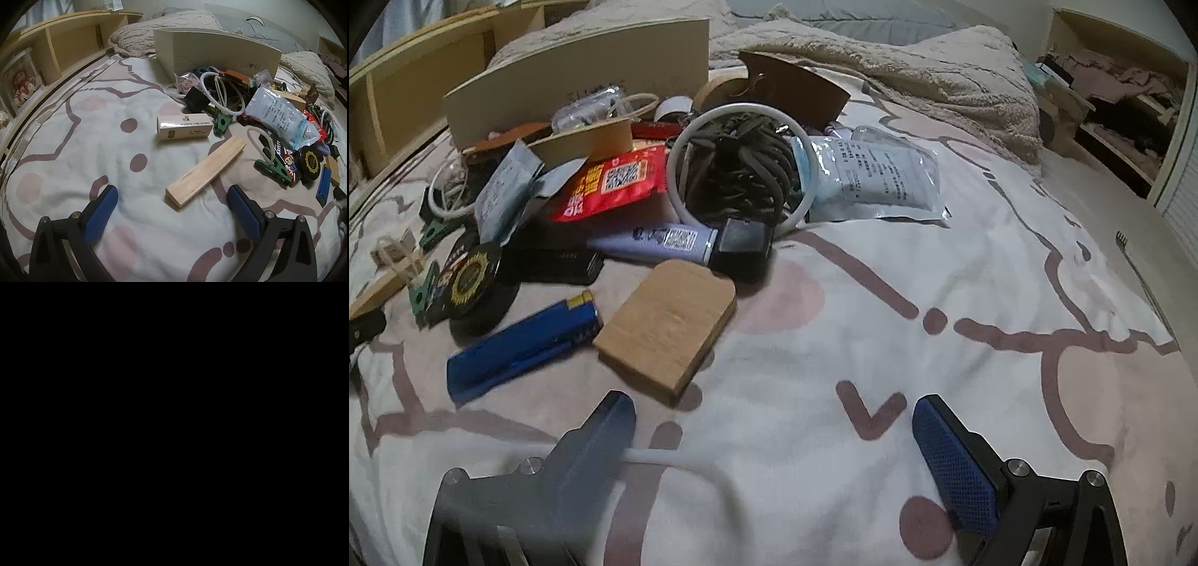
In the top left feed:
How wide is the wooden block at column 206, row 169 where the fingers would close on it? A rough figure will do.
roughly 2cm
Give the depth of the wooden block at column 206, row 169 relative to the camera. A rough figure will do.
It's 11cm away.
